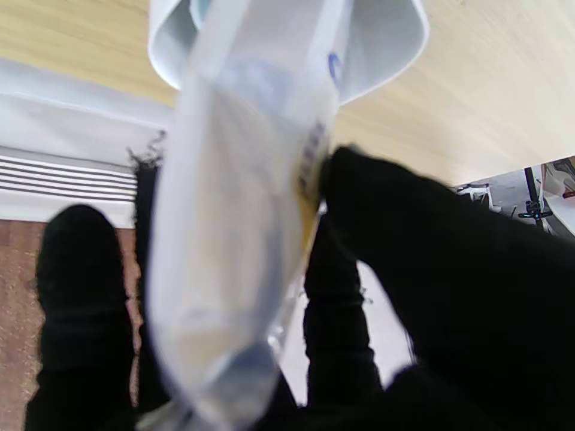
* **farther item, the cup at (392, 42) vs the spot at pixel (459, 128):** the spot at pixel (459, 128)
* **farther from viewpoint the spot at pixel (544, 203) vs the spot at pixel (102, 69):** the spot at pixel (544, 203)
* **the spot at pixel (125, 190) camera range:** 13.1 inches
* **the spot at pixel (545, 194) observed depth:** 43.4 inches
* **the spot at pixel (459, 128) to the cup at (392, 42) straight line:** 15.8 inches
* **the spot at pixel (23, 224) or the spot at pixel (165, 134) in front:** the spot at pixel (23, 224)
